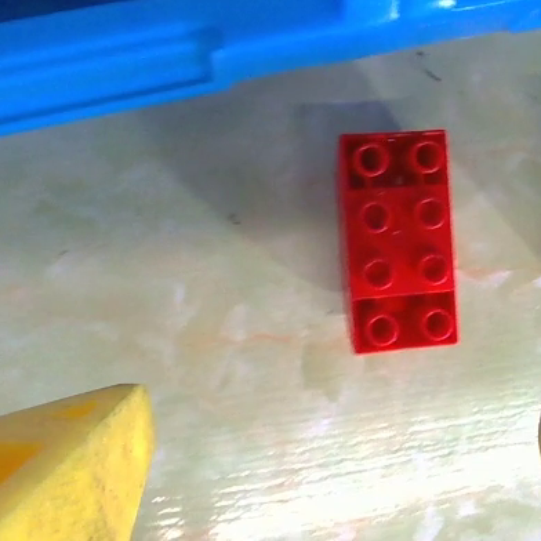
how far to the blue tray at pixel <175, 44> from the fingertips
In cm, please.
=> About 7.6 centimeters straight-line.
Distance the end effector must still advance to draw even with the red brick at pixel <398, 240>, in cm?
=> That'd be 6.4 centimeters.
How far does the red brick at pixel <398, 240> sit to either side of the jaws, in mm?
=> Approximately 15 millimeters right.
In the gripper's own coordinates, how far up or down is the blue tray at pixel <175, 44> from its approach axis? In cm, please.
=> It's 4.7 centimeters up in the gripper's frame.
